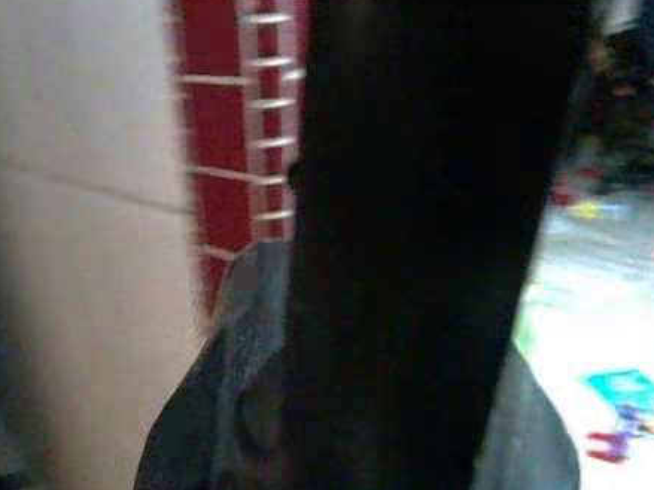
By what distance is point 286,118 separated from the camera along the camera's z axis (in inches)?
12.55

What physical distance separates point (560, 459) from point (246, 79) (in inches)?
11.25

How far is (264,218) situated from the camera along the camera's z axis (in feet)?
1.13

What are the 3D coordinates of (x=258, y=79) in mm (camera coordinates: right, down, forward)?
(-36, -86, 315)

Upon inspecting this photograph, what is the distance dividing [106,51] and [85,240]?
17.2 cm

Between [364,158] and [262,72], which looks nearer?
[364,158]

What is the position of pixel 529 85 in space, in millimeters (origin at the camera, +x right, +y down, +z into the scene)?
(16, -13, 50)

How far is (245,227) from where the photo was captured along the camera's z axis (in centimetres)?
35.6

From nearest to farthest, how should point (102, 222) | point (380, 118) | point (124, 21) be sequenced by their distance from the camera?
point (380, 118) → point (124, 21) → point (102, 222)

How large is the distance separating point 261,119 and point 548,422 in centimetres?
27.8

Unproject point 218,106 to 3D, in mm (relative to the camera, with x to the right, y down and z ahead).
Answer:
(-61, -77, 335)

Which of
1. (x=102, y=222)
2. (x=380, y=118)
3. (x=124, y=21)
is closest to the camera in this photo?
(x=380, y=118)

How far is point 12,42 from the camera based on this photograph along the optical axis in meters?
0.46

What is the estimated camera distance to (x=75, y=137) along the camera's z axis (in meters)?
0.45

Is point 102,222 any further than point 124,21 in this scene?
Yes

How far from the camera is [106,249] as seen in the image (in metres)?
0.48

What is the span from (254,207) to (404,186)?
0.30 metres

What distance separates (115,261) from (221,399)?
0.44m

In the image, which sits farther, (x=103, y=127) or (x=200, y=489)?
(x=103, y=127)

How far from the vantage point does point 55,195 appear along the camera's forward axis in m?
0.50

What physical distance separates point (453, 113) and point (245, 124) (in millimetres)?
291

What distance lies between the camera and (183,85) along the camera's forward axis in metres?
0.35

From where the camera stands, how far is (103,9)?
0.38 meters
